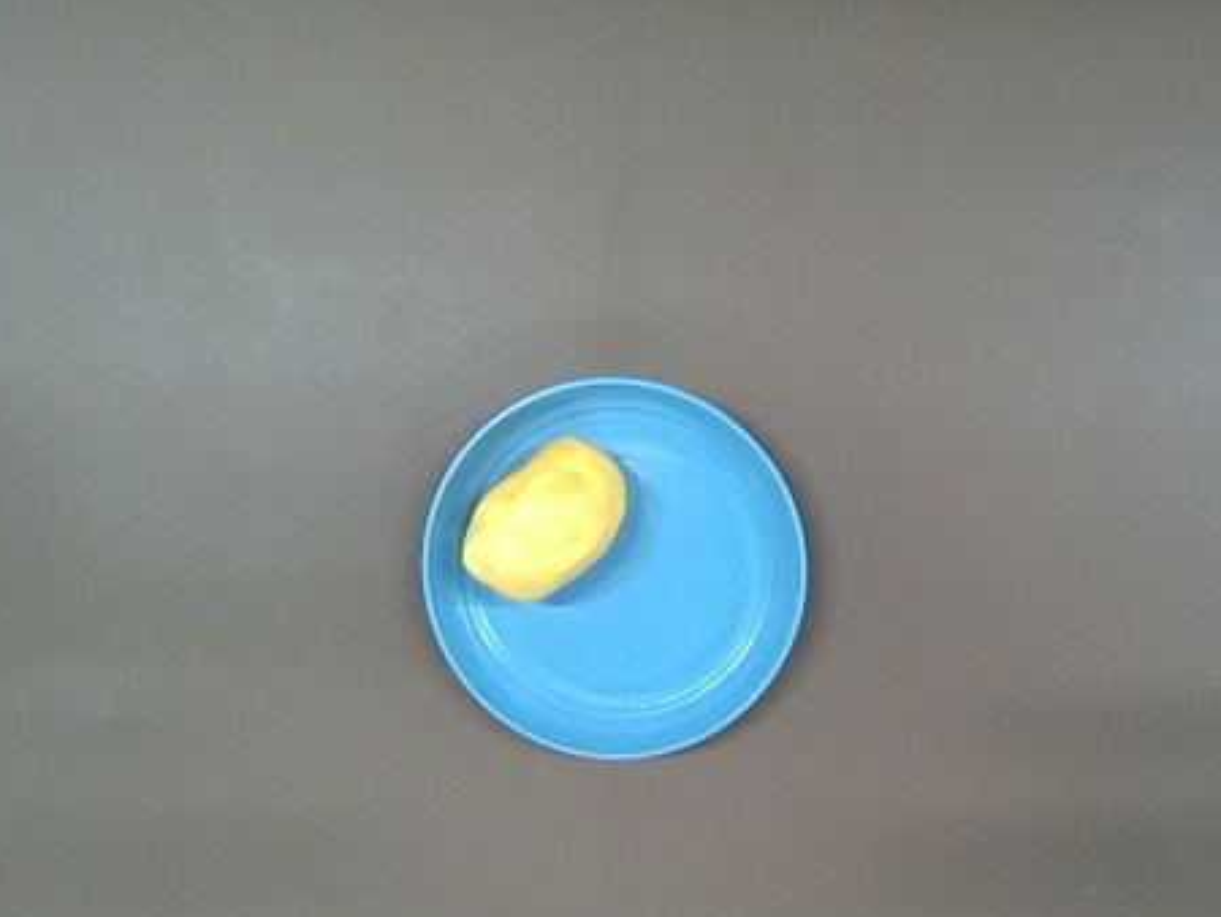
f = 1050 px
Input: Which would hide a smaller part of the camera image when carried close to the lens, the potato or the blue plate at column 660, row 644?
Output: the potato
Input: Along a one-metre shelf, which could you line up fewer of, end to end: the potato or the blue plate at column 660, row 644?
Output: the blue plate
